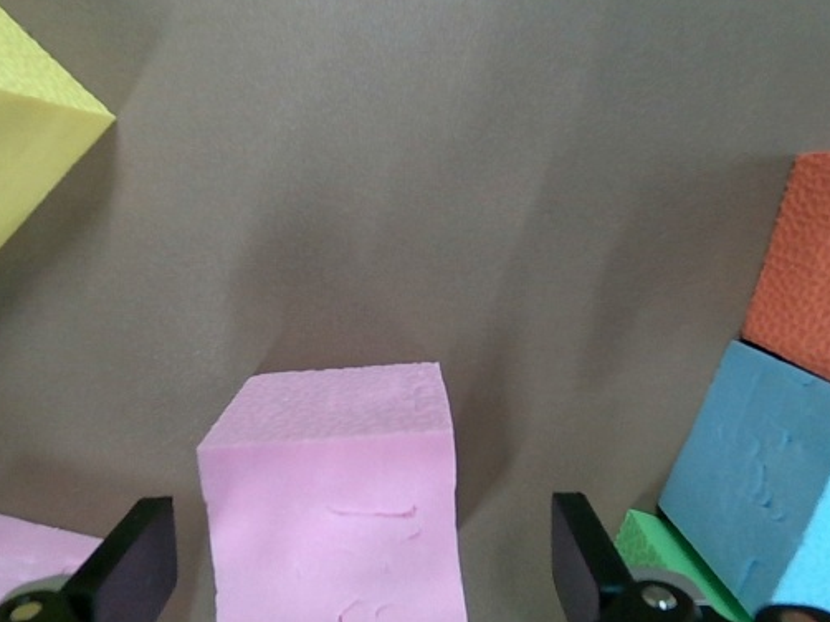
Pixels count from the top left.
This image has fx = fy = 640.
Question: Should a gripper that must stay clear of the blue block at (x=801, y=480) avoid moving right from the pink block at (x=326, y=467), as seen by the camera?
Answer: yes

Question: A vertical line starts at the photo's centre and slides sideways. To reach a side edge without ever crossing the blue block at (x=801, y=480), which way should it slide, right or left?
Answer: left

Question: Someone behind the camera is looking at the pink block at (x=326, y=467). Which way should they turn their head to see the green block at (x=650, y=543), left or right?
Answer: right

